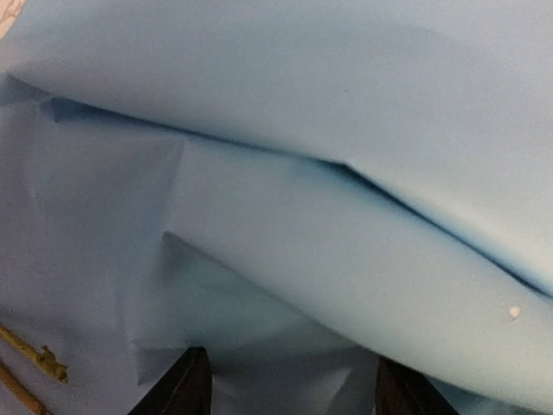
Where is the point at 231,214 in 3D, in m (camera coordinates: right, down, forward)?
(-0.013, 0.002, 0.106)

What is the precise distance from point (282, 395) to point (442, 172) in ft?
0.275

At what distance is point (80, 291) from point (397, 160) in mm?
113

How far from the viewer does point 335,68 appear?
0.102 meters

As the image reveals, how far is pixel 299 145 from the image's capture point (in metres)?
0.104

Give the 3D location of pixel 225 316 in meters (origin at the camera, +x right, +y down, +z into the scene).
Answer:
(-0.015, 0.033, 0.105)

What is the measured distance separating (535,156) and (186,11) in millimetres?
127

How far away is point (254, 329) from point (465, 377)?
67 millimetres

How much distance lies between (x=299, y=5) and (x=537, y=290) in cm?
12.3

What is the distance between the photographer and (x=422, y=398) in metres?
0.066

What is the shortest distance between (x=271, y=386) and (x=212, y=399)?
20 mm

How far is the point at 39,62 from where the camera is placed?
11.4cm

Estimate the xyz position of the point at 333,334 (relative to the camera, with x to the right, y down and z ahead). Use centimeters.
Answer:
(1.6, 3.8, 10.1)

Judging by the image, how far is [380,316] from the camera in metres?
0.097

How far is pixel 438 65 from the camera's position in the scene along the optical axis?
98 mm

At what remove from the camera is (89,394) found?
0.353 ft

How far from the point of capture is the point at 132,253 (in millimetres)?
110

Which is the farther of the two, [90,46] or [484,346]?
[90,46]

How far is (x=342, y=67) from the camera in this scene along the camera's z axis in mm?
102
